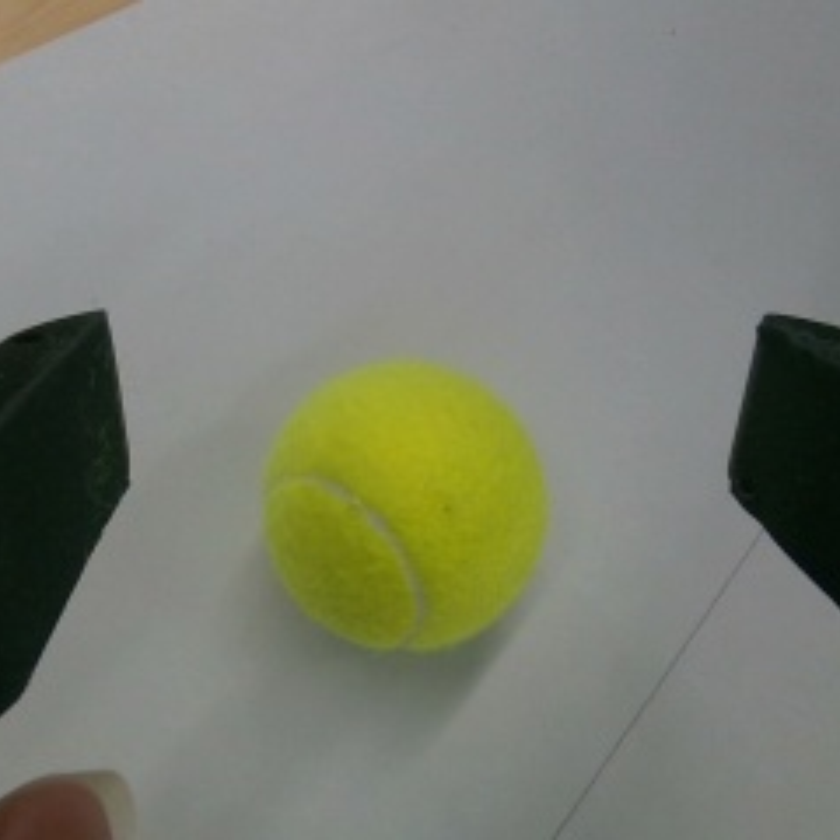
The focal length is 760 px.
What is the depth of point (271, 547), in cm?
17.0
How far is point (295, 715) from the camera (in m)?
0.18
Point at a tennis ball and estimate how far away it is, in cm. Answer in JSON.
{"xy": [404, 505], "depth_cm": 14.9}
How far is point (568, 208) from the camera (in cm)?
28.1
